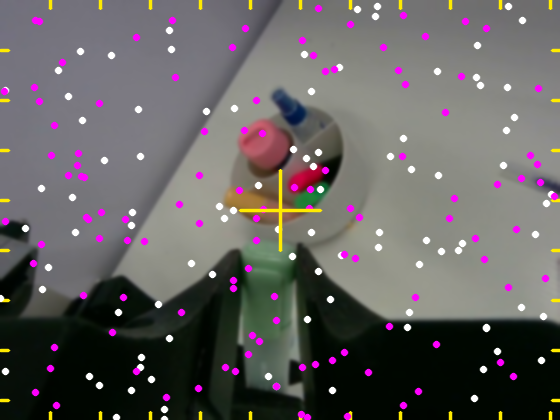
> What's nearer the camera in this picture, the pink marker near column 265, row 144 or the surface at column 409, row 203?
the pink marker near column 265, row 144
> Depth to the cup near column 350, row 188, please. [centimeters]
36.0 centimetres
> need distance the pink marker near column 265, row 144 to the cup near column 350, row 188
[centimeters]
10.1 centimetres
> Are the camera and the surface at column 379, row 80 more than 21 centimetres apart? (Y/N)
Y
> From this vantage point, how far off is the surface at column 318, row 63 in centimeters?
53.8 centimetres
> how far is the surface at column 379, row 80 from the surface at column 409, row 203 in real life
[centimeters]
18.6 centimetres
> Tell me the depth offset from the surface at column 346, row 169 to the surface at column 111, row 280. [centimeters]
-15.4 centimetres
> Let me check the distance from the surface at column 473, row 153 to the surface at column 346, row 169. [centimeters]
14.3 centimetres
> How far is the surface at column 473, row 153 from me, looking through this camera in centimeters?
36.5 centimetres
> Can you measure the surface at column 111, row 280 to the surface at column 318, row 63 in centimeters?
46.6 centimetres
